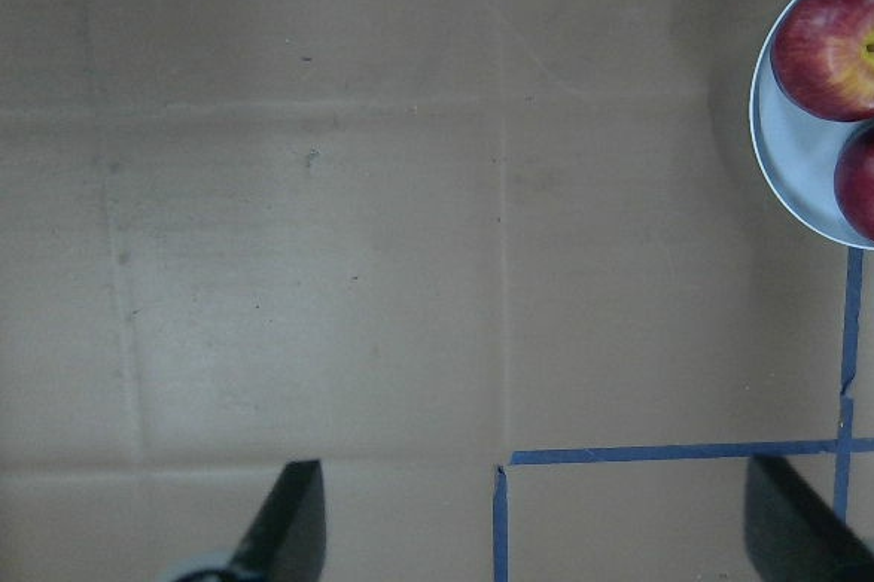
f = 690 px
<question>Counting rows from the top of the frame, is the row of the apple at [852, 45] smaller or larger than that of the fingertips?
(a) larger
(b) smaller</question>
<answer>b</answer>
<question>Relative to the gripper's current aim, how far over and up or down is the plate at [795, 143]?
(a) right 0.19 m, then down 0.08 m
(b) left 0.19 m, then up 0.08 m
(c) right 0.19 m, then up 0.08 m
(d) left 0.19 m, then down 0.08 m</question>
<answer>c</answer>
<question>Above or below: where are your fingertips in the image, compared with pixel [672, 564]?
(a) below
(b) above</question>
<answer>b</answer>
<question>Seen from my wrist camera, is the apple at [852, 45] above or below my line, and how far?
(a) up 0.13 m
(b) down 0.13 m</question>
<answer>a</answer>
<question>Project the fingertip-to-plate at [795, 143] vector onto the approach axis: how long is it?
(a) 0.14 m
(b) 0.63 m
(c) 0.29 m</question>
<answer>c</answer>
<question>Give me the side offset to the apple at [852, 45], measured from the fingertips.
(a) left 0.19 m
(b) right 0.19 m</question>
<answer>b</answer>
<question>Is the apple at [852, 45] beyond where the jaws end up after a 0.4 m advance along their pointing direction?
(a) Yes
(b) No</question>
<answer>b</answer>
